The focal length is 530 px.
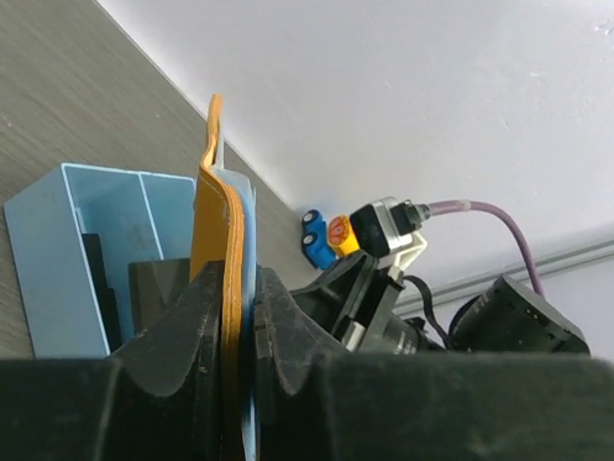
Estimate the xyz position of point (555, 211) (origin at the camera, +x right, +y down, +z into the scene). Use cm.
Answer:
(40.2, -3.1, 91.9)

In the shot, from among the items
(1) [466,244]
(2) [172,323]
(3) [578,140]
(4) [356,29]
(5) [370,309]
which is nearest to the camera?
(2) [172,323]

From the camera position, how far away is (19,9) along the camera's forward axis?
17.12 inches

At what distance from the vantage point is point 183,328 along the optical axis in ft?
0.315

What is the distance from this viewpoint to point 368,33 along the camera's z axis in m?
0.641

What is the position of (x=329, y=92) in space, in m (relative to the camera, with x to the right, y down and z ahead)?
(0.027, -0.181, 0.701)

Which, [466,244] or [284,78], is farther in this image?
[466,244]

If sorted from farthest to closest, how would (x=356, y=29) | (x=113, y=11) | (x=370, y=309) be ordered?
(x=356, y=29) → (x=113, y=11) → (x=370, y=309)

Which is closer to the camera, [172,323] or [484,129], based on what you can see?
[172,323]

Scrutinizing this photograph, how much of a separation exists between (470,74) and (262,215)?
32.4 centimetres

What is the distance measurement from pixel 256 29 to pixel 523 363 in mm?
639

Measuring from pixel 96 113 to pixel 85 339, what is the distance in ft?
0.836

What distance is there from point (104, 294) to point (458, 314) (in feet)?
0.841

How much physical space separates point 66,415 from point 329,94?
700mm

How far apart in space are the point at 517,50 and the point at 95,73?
50.0 centimetres

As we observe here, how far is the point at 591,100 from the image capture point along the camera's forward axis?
0.745 metres

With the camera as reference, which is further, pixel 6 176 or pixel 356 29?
pixel 356 29

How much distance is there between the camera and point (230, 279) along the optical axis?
117 mm

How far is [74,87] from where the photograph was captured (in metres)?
0.471

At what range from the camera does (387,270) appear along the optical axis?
0.364 m

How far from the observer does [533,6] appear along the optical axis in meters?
0.631

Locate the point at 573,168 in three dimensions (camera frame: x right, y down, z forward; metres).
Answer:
(0.396, -0.093, 0.842)

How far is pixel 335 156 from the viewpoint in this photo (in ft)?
2.591
